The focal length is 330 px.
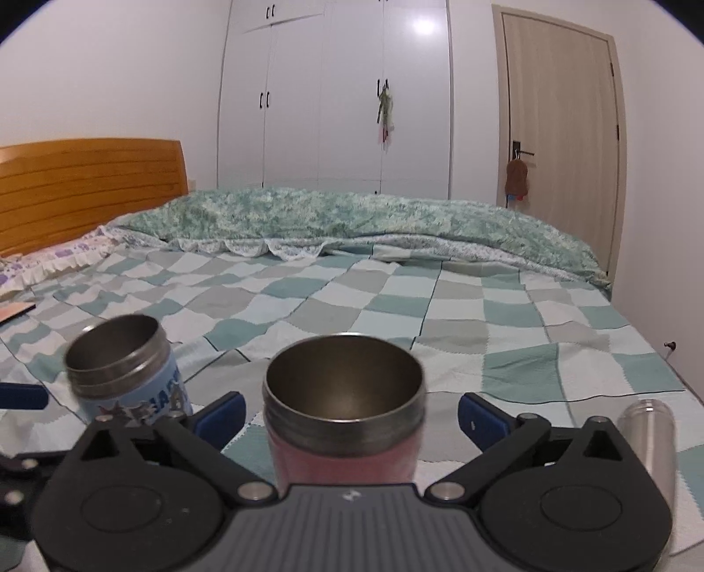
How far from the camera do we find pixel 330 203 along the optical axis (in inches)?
38.43

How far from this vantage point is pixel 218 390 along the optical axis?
0.990ft

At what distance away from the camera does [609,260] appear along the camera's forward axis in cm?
162.8

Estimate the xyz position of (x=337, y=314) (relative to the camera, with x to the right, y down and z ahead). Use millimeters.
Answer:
(-25, -4, 498)

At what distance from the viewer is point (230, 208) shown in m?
1.08

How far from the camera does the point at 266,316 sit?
1.570 ft

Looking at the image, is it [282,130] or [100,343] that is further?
[282,130]

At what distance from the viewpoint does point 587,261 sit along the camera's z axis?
73.4 cm

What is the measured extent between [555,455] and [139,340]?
244 millimetres

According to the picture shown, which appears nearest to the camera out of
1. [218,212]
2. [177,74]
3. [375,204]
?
[375,204]

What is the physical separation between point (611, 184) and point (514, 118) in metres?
0.76

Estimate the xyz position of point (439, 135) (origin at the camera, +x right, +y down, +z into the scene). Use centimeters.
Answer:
(51.2, -108.2, 169.0)

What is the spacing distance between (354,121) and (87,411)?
6.857ft

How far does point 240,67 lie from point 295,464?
2.66 meters

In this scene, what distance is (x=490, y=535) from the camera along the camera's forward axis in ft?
0.14

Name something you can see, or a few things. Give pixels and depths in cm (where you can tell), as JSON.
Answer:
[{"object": "wooden headboard", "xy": [88, 185], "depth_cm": 108.3}, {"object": "pink cup", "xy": [346, 418]}, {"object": "steel cylinder", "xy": [651, 445]}, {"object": "blue cup", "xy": [128, 370], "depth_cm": 14.7}]

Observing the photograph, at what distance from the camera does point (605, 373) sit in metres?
0.30

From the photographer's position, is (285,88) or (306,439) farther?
(285,88)
